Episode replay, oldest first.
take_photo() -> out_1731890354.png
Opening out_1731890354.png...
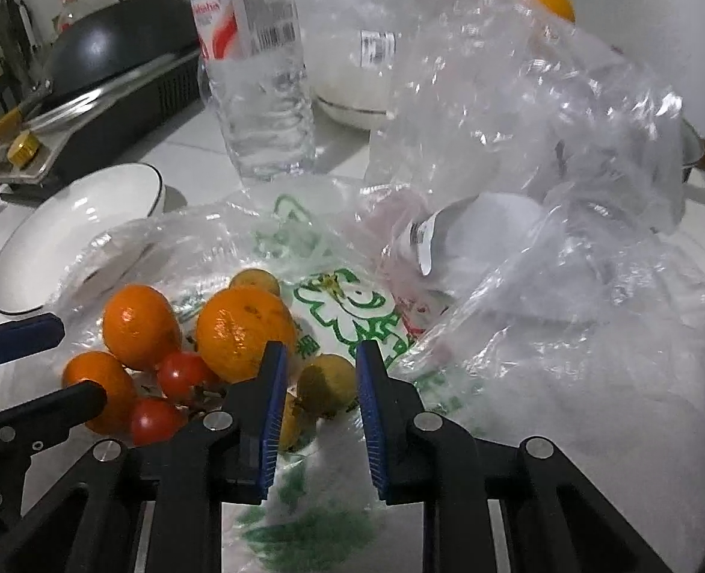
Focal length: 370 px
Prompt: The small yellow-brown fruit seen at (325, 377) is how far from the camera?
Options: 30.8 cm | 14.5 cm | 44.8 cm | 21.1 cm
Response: 14.5 cm

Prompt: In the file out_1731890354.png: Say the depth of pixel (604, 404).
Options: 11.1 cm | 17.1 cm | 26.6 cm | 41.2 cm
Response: 11.1 cm

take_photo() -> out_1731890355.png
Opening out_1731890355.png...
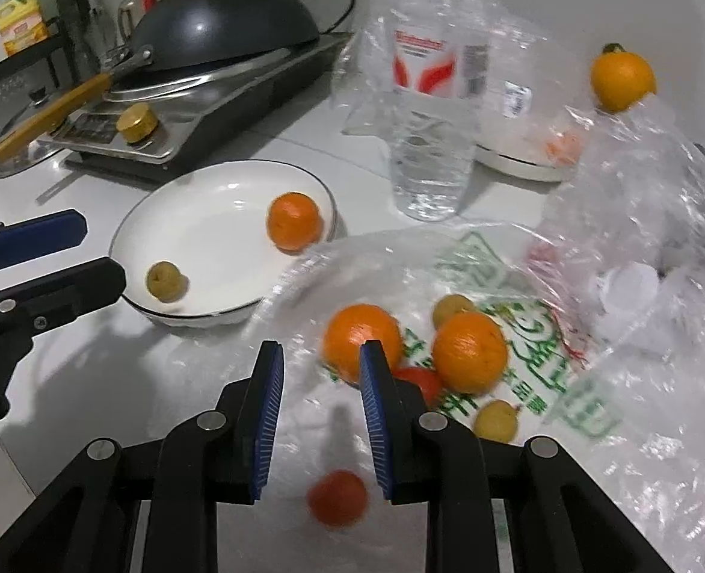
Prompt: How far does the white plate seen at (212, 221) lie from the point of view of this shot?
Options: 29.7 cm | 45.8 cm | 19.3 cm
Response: 29.7 cm

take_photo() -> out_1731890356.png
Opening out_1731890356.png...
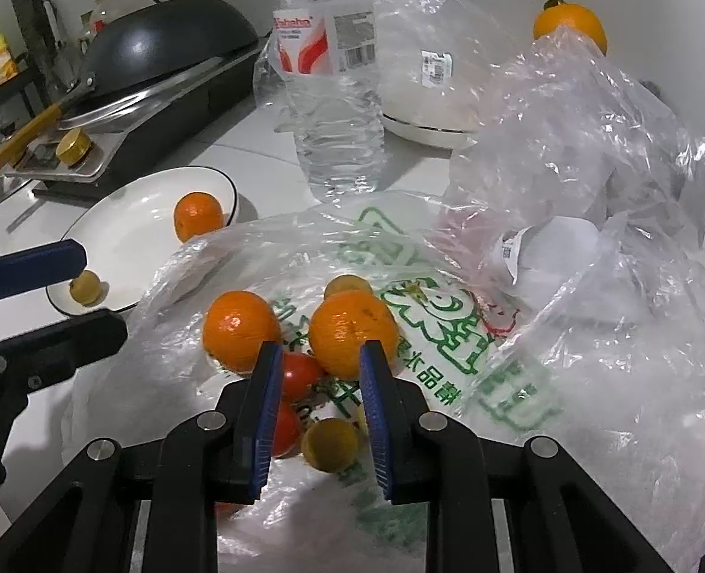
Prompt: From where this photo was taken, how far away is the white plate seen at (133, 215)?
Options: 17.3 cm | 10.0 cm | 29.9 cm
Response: 29.9 cm

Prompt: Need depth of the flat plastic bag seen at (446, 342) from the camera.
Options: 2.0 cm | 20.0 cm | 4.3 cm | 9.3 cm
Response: 20.0 cm

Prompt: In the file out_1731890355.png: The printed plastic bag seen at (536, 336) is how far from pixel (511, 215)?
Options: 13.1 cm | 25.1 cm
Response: 13.1 cm

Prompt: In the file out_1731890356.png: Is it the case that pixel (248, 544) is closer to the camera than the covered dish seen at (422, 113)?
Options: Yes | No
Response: Yes

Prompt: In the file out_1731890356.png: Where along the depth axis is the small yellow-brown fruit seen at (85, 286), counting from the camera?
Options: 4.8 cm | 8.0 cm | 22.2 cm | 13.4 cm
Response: 22.2 cm

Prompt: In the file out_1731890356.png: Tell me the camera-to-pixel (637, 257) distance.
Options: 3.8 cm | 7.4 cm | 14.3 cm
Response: 14.3 cm

